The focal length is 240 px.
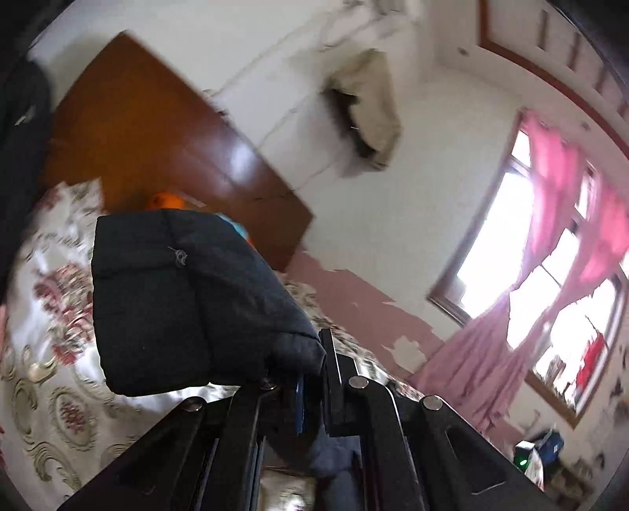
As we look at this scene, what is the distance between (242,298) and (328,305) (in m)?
1.434

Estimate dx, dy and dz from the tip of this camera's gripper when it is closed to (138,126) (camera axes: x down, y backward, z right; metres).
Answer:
(-0.449, -0.327, -0.482)

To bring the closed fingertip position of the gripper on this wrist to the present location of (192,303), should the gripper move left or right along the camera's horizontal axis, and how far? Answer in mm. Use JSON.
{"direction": "left", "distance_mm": 48}

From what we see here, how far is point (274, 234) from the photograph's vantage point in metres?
1.296

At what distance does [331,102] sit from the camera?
1076mm

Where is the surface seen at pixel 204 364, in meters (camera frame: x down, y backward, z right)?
(0.038, -0.089, -0.044)

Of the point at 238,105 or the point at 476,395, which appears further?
the point at 476,395

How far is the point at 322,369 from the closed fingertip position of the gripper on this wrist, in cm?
4.6

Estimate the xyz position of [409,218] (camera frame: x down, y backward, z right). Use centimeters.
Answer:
(-35.1, -142.4, 62.6)

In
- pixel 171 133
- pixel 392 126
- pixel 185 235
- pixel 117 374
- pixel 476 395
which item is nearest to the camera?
pixel 117 374

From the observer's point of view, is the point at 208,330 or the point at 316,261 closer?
the point at 208,330

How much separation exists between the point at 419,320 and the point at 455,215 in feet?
2.310

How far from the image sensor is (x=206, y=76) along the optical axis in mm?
576

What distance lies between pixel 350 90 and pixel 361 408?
122.8cm

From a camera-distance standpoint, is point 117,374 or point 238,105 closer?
point 117,374

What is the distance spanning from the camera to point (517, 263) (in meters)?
1.147

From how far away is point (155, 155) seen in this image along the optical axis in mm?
556

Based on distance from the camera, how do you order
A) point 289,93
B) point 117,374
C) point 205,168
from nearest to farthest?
point 117,374, point 205,168, point 289,93

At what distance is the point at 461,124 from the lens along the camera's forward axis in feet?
4.518

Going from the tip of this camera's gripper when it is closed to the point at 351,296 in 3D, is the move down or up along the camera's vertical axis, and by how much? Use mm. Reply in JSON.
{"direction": "down", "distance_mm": 104}

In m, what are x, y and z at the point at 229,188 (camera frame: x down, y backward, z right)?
(-0.335, -0.874, -0.316)

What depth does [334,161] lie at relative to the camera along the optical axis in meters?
1.430

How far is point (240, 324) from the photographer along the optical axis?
8.7 cm

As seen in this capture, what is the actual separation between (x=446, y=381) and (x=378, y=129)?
1574 mm

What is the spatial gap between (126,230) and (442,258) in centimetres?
151.6

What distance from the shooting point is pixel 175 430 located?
0.049m

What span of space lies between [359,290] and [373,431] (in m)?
1.437
